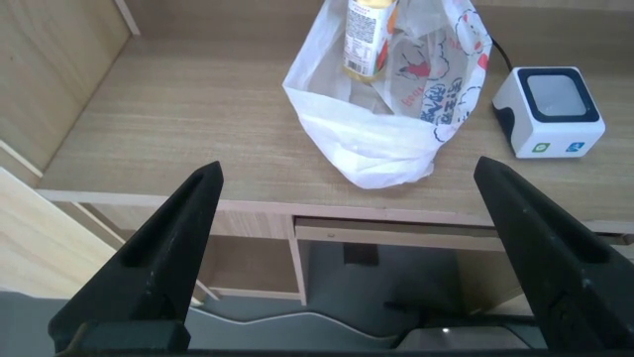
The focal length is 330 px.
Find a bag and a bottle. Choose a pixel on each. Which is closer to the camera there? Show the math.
Bag: at (379, 125), depth ≈ 35.8 cm
Bottle: at (369, 16), depth ≈ 42.2 cm
Compare the depths: 35.8 < 42.2
Closer: bag
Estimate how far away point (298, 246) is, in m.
0.604
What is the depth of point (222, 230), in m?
0.507
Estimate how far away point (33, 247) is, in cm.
59.4
